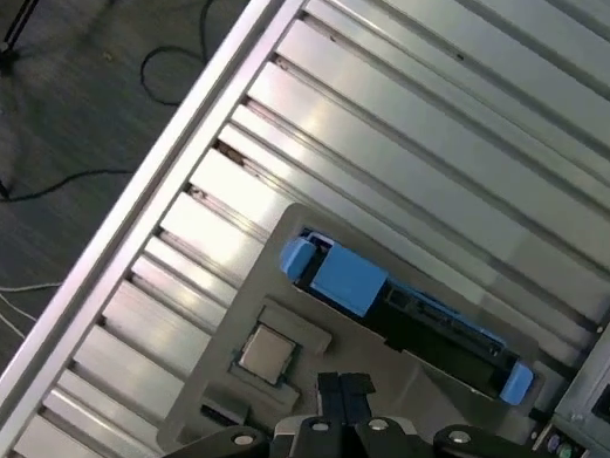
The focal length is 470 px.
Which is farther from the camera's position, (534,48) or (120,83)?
(120,83)

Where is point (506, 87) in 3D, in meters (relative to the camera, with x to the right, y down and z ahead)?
(0.157, -0.111, 0.356)

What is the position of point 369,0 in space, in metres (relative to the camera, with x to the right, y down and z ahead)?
(0.051, -0.180, 0.359)

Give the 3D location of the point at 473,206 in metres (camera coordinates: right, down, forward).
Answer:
(0.129, -0.017, 0.354)

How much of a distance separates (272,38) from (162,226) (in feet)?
0.549

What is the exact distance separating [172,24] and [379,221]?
1.065m

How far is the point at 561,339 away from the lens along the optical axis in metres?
0.355

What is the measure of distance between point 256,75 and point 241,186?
8.8 cm

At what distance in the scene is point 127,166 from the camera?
3.897 ft

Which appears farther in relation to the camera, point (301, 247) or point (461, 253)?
point (461, 253)

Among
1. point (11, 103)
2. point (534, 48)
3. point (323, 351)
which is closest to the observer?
point (323, 351)

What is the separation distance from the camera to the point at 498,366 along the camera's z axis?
19.7 centimetres

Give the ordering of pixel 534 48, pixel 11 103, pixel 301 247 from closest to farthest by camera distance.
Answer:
1. pixel 301 247
2. pixel 534 48
3. pixel 11 103

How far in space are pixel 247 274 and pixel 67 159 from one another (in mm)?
1031

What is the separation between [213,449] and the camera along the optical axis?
10.5 cm

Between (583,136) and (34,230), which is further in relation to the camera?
(34,230)

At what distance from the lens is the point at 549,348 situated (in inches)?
13.94

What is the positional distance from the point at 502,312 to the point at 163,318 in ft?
0.844

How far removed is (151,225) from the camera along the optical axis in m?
0.353

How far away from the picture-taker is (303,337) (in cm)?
33.6

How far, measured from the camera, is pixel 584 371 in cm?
34.4

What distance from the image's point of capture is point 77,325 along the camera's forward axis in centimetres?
35.1

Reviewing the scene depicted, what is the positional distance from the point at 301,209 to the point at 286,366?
11.4 centimetres
